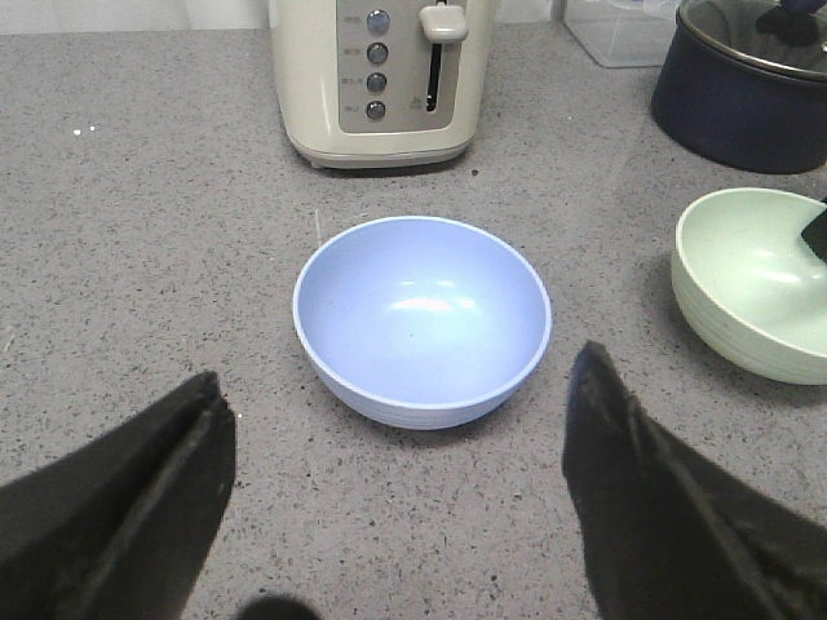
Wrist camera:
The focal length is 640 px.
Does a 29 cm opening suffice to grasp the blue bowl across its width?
yes

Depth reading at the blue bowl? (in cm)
38.4

